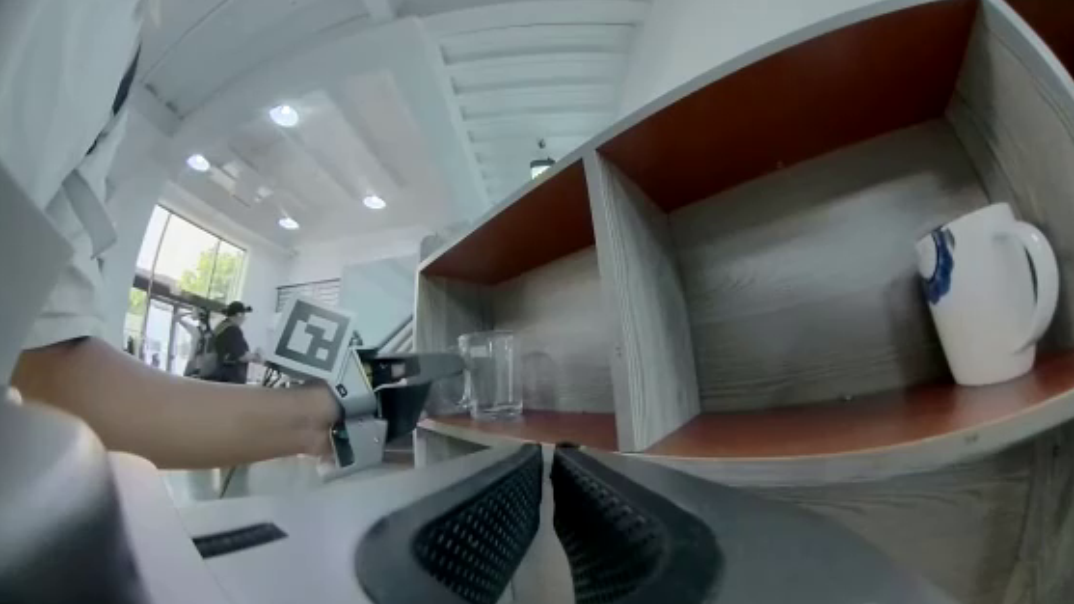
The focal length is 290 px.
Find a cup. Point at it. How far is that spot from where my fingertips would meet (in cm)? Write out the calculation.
Where the fingertips would meet: pixel (533, 437), depth: about 10.7 cm
Cup: pixel (484, 373), depth: about 32.8 cm
Ahead = object depth - fingertip depth = 32.8 - 10.7 = 22.1 cm
Right of the fingertips: about -7.0 cm
Down from the fingertips: about 3.2 cm
Straight-line distance = sqrt(ahead^2 + right^2 + down^2) = sqrt(22.1^2 + (-7.0)^2 + 3.2^2) = 23.4 cm
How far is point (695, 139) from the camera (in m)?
0.189
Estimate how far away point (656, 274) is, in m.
0.226
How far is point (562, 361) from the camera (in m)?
0.369
